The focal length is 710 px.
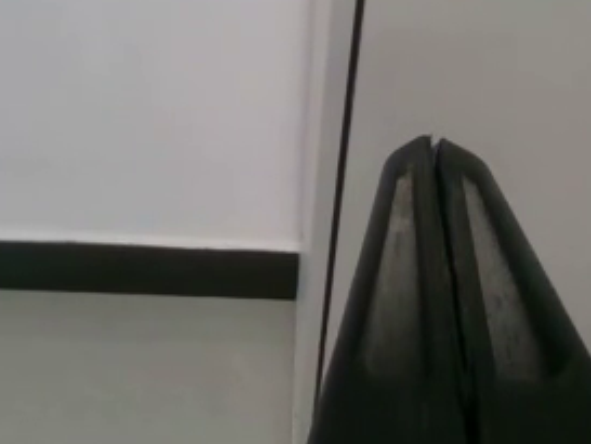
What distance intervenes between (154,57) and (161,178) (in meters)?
0.13

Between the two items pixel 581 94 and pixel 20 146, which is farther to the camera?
pixel 20 146

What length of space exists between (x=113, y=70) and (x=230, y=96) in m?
0.10

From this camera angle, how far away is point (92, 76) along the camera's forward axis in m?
0.59

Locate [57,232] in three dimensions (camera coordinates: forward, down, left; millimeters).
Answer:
(714, 9, 227)

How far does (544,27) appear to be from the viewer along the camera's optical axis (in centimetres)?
24.0

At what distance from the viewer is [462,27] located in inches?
9.45

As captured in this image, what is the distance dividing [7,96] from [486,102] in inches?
18.47

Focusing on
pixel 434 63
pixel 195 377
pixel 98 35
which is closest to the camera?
pixel 434 63

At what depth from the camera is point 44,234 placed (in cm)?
71.4

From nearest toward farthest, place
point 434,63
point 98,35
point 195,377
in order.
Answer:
point 434,63, point 98,35, point 195,377

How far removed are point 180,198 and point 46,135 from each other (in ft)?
0.42

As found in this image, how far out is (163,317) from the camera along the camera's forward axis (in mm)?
735

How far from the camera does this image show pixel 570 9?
236 millimetres

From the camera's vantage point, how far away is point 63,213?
0.70 m

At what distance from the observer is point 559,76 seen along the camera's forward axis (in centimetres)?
25.5

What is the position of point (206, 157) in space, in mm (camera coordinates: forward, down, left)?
(643, -59, 78)

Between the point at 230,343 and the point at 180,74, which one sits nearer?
the point at 180,74

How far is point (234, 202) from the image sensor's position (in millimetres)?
679

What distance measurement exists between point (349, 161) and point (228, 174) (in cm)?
38.9

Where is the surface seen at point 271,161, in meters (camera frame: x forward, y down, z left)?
(0.645, -0.055, 0.020)

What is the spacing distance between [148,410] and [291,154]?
0.878 feet

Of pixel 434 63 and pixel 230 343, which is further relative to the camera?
pixel 230 343
